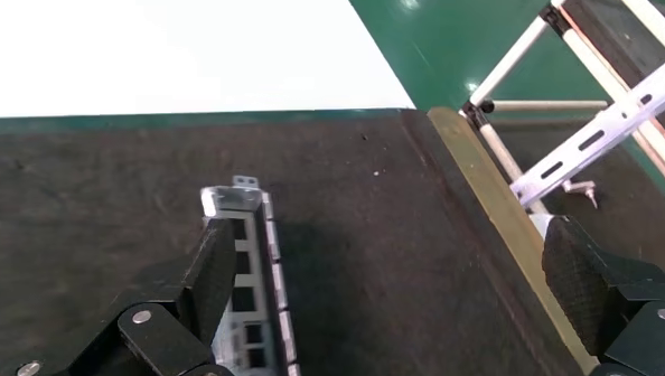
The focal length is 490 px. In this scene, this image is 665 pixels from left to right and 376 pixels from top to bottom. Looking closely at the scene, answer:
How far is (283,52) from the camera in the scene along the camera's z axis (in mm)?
520

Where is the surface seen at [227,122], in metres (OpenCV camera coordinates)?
(-0.064, -0.040, 0.309)

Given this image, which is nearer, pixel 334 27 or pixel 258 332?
pixel 258 332

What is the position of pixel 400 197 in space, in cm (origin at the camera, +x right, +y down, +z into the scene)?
(4.6, 0.7, 32.5)

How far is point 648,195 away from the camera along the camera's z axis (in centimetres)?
127.5

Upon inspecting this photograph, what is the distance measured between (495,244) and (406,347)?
4.19 inches

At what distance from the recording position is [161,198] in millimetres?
255

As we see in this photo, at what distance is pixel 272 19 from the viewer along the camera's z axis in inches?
21.35

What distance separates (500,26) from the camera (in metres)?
2.58

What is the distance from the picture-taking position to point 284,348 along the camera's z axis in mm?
213

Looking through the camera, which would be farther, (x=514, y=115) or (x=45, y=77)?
(x=514, y=115)

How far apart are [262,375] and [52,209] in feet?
0.40

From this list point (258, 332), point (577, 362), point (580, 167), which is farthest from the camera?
point (580, 167)

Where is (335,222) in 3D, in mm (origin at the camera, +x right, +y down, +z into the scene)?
(2, 21, 291)

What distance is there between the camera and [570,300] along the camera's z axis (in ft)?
0.45

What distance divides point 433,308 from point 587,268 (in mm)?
161

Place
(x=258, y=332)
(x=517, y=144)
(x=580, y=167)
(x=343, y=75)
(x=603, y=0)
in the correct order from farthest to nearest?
(x=517, y=144)
(x=603, y=0)
(x=343, y=75)
(x=580, y=167)
(x=258, y=332)

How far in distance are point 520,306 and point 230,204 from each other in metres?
0.19

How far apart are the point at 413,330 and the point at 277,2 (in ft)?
1.41

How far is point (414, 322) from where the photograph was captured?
0.27m

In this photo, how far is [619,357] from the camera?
8.6cm

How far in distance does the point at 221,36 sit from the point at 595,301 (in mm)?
434

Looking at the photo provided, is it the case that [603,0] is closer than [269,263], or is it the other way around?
[269,263]
